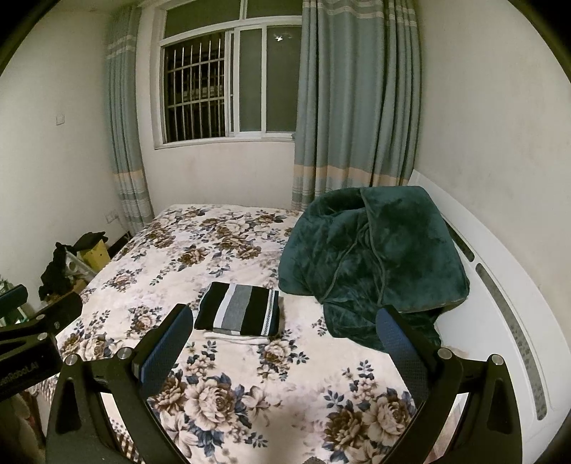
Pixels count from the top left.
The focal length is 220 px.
> What's the depth to the spot at (x=175, y=126)?
A. 0.9m
B. 0.2m
C. 1.7m
D. 0.5m
C
> Distance from camera to the spot at (x=100, y=182): does it exceed 1.2m?
A. No
B. Yes
B
> Give me the range from the camera to the spot at (x=192, y=128).
A. 1.7m
B. 3.4m
A
> How far is the spot at (x=257, y=61) beyond the spot at (x=334, y=367) as seen from the camera?
A. 1.4m
B. 0.6m
B
> what's the real distance the spot at (x=334, y=367) to the spot at (x=100, y=182)
A. 2.4m
B. 1.6m
A
